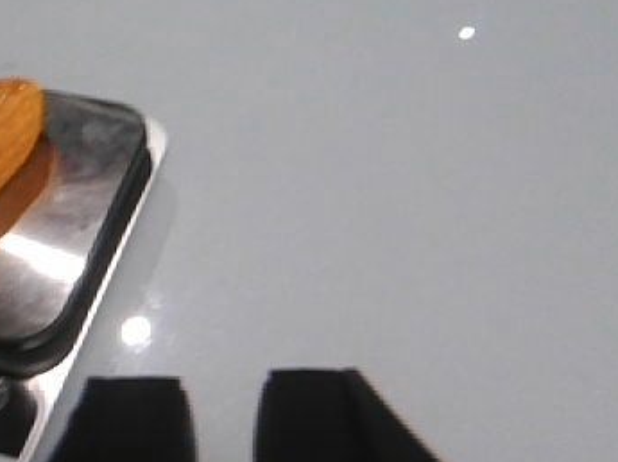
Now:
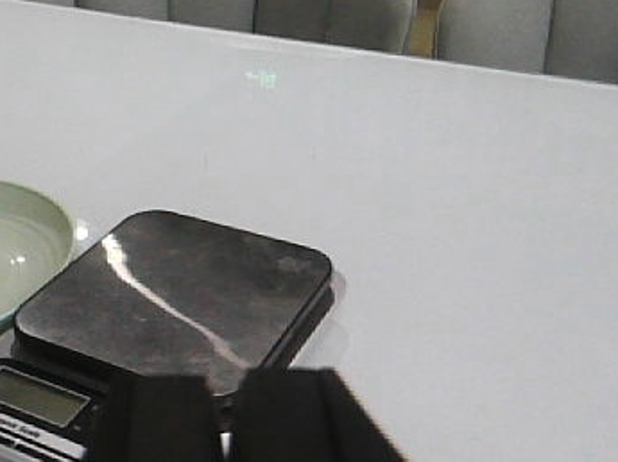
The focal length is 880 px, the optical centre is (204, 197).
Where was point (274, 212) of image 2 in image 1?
[77, 32]
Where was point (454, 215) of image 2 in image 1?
[279, 10]
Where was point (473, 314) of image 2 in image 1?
[307, 144]
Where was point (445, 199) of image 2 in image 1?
out of view
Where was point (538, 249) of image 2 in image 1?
[371, 46]
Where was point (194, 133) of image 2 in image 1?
out of view
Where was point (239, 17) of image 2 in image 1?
out of view
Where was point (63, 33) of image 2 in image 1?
out of view
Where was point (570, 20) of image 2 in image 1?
out of view
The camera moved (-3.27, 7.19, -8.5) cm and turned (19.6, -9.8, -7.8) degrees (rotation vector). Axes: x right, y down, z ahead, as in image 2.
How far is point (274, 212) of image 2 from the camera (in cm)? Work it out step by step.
In image 1: (77, 32)
Lens distortion: small
With the camera's turn undone = (77, 32) rotated by (-19.6, 9.8, 7.8) degrees = (232, 331)
Shift in y = 331 - 212 = 119 px
Pixels from centre = 331 - 197 = 134 px
Depth = (focal length * move down - pixels from centre * move ahead) / shift = (880 * 7.19 - 134 * (-8.5)) / 119 = (6327.2 - (-1139)) / 119 = 7466.2 / 119 = 62.7 cm
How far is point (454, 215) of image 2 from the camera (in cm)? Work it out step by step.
In image 1: (279, 10)
Lens distortion: small
With the camera's turn undone = (279, 10) rotated by (-19.6, 9.8, 7.8) degrees = (438, 336)
Shift in y = 336 - 215 = 121 px
Pixels from centre = 336 - 197 = 139 px
Depth = (focal length * move down - pixels from centre * move ahead) / shift = (880 * 7.19 - 139 * (-8.5)) / 121 = (6327.2 - (-1181.5)) / 121 = 7508.7 / 121 = 62.1 cm
